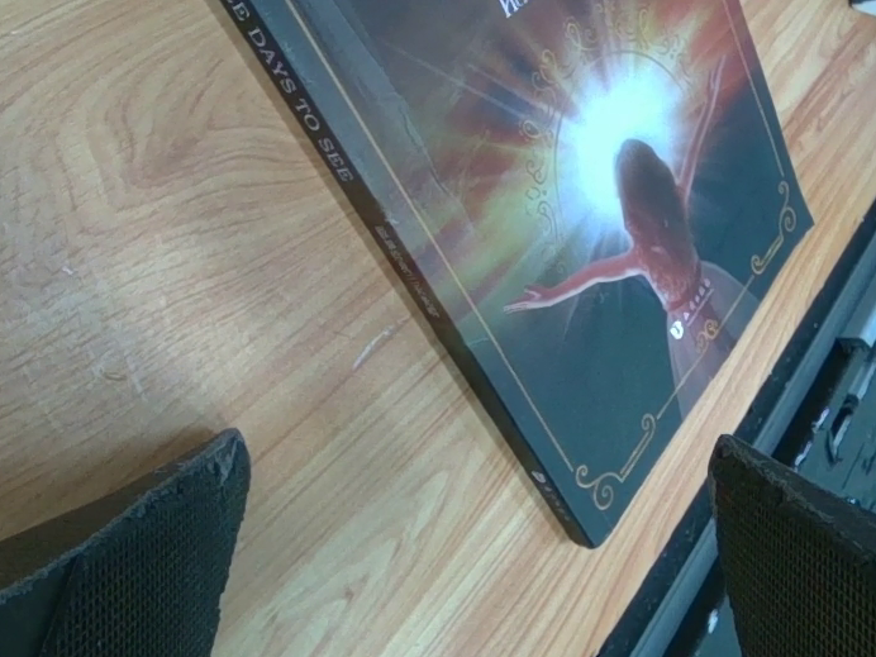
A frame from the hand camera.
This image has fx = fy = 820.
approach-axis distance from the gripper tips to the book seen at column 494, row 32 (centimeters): 9.0
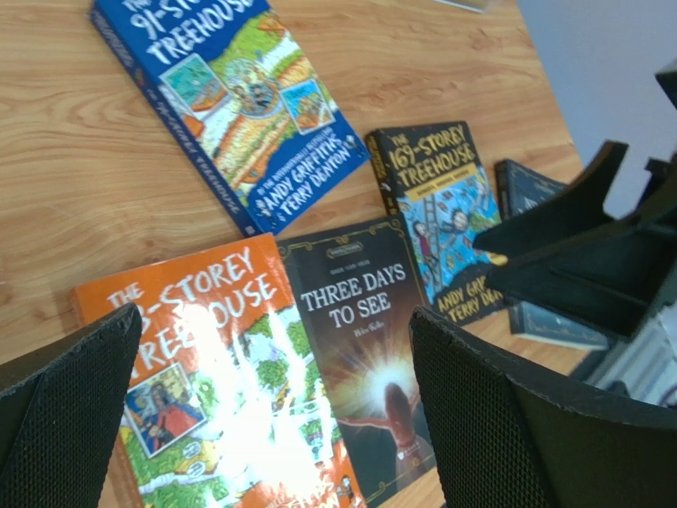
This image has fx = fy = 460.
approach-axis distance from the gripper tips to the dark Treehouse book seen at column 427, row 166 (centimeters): 27.3
